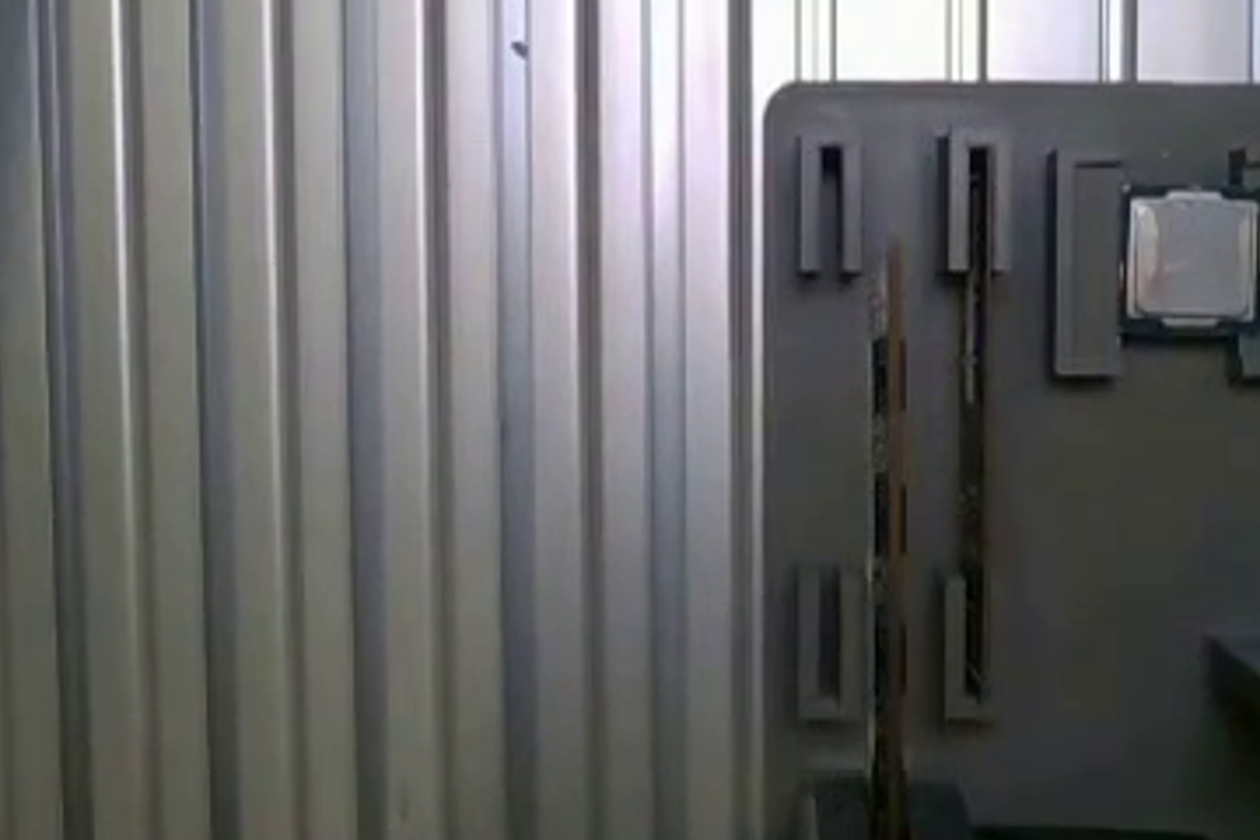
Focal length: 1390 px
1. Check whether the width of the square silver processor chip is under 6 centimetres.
Yes.
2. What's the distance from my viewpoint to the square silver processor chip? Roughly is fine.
Approx. 34 centimetres.
